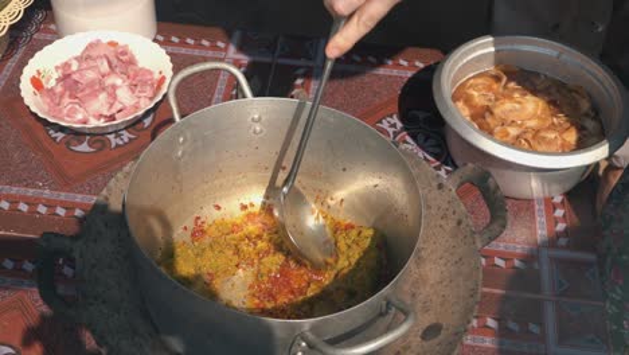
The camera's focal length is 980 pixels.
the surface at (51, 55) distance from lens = 48.9 inches.
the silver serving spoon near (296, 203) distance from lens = 41.2 inches.
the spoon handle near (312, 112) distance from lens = 38.8 inches.
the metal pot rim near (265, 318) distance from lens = 32.6 inches.
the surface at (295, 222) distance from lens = 40.7 inches.
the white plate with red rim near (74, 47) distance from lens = 49.4 inches.
